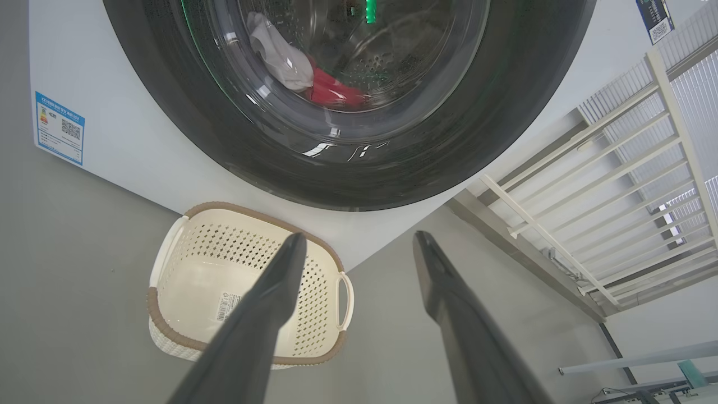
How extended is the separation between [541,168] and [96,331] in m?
1.89

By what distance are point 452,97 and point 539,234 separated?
190.0 centimetres

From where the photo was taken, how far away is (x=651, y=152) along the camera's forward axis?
4.349 feet

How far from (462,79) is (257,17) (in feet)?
0.98

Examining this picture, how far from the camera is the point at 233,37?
0.35 meters

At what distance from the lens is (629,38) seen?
1.009 ft

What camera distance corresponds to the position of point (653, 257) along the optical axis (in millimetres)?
1823

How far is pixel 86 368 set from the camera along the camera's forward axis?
347 mm

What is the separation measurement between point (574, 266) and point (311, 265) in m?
2.21

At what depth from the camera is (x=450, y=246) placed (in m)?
1.33

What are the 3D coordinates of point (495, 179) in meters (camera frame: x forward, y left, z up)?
(1.660, -0.823, 0.230)

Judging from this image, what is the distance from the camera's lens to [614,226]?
5.677 feet

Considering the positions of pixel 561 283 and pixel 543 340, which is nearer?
pixel 543 340

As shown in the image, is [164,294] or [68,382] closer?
[68,382]

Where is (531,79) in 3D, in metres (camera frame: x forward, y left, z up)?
(0.293, -0.188, 0.150)

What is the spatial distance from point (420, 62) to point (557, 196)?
167.4 cm

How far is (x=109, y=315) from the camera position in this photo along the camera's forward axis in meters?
0.40

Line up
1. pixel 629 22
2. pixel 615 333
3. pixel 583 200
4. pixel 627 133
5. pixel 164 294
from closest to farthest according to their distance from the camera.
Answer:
pixel 629 22 < pixel 164 294 < pixel 627 133 < pixel 583 200 < pixel 615 333

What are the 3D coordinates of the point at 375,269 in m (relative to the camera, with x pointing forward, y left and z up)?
(0.868, -0.051, -0.166)

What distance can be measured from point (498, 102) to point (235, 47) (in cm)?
34.5

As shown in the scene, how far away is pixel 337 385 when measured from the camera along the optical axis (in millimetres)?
569

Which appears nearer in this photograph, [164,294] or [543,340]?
[164,294]

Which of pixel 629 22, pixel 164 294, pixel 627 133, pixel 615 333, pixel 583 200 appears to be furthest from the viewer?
pixel 615 333
